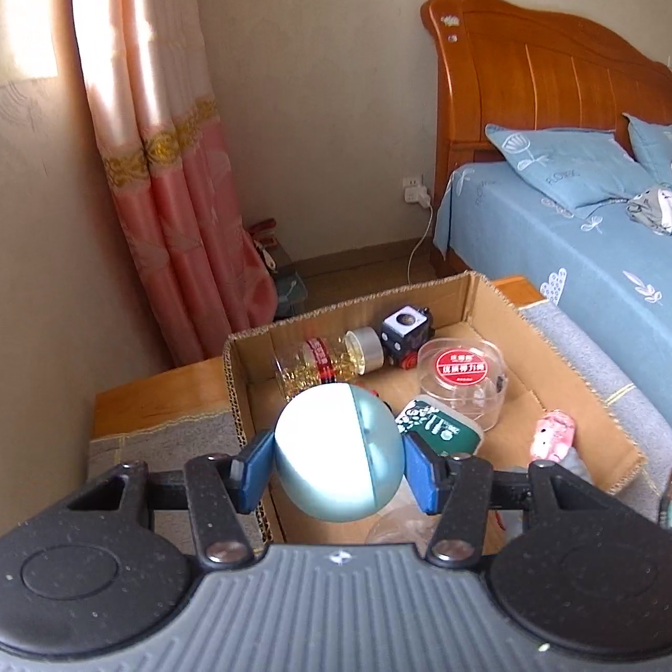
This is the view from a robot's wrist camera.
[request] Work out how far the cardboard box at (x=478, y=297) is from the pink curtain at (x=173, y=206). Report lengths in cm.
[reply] 44.0 cm.
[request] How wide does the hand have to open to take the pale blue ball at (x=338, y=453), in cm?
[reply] 4.7 cm.
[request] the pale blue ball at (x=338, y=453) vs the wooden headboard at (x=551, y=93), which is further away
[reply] The wooden headboard.
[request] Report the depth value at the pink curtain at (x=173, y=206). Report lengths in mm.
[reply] 507 mm.
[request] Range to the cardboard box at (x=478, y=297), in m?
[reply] 0.369 m.
